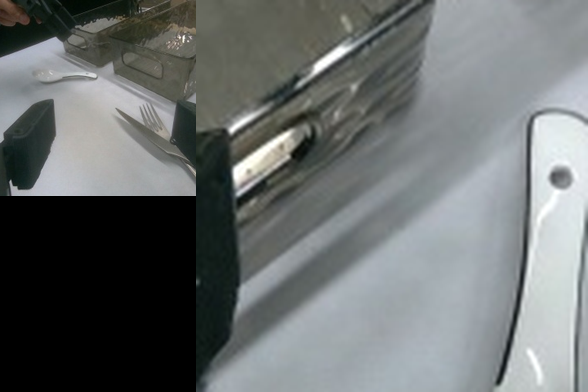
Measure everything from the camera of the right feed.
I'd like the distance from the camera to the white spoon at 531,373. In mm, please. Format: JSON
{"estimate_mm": 179}
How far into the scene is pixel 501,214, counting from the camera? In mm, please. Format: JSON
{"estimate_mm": 189}
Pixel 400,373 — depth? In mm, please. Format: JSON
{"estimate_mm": 184}
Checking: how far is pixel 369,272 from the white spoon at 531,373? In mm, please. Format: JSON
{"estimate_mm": 46}
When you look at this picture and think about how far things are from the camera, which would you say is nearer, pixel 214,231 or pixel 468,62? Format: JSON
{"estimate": "pixel 214,231"}
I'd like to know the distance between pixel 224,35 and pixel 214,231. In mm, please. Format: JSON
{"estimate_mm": 112}
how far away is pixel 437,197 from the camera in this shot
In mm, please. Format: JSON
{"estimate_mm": 190}
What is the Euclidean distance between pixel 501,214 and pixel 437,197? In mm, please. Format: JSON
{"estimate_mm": 17}
